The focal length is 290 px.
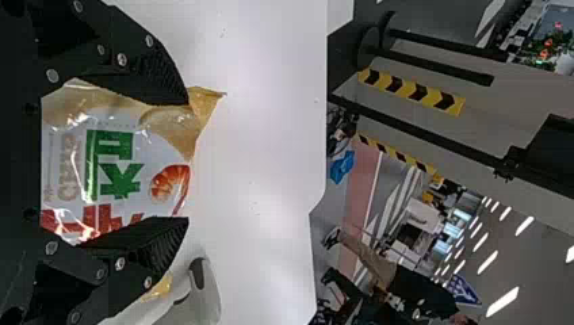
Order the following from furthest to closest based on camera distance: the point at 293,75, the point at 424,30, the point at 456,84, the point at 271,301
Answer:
the point at 424,30
the point at 456,84
the point at 271,301
the point at 293,75

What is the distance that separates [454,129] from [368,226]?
3.832 metres

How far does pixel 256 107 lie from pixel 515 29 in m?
10.490

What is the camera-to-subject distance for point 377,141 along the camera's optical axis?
2.632m

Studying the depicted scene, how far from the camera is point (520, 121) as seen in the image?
1879 millimetres

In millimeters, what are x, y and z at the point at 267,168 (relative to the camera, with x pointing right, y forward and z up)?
(-33, 498, -13)

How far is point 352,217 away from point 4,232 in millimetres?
4431

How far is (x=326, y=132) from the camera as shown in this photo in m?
2.331

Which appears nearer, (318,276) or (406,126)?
(406,126)

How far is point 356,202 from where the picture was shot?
13.572 feet

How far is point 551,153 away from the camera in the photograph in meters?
1.172

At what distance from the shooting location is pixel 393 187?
581.8cm

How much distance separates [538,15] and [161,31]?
1224.5 cm

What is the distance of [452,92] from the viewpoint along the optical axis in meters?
2.131

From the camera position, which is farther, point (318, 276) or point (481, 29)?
point (481, 29)

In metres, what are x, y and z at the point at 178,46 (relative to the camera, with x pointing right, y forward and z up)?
(-0.104, 0.278, 0.109)

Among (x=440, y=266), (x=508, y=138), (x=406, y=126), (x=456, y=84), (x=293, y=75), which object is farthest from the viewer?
(x=440, y=266)

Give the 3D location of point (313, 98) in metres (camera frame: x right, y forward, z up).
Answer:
(0.046, 0.510, 0.109)

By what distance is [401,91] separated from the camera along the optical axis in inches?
85.75

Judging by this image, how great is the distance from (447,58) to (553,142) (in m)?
1.679

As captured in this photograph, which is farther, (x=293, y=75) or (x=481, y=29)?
(x=481, y=29)

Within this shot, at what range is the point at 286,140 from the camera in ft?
1.656

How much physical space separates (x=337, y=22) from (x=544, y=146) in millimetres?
1266
